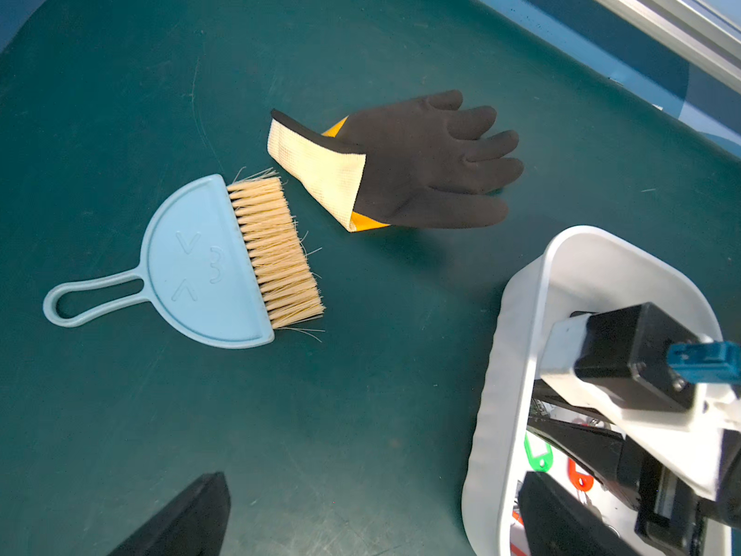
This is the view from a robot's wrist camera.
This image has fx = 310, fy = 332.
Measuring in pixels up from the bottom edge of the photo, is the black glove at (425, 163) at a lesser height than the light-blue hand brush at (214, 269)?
no
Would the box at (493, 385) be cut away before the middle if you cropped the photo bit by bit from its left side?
no
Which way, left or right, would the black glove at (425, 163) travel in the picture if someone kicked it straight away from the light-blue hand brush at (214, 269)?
right
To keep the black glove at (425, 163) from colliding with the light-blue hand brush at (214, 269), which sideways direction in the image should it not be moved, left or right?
left
